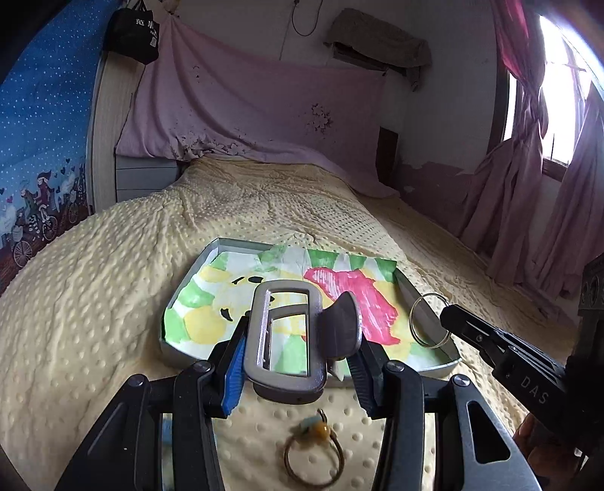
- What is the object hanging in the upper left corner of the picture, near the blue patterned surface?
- It is a black bag with white markings.
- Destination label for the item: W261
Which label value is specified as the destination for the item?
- W261
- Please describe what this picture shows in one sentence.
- A gripper holds a grey, buckle-like object above a bed with a cream dimpled cover, on which a shallow tray with a colourful lining is resting.
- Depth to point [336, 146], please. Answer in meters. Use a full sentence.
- The estimated depth of point [336, 146] from the camera is 1.452 m.
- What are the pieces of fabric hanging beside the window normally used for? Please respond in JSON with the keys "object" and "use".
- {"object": "curtains", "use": "covering a window to block light and provide privacy"}
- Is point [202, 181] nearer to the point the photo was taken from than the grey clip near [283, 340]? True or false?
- false
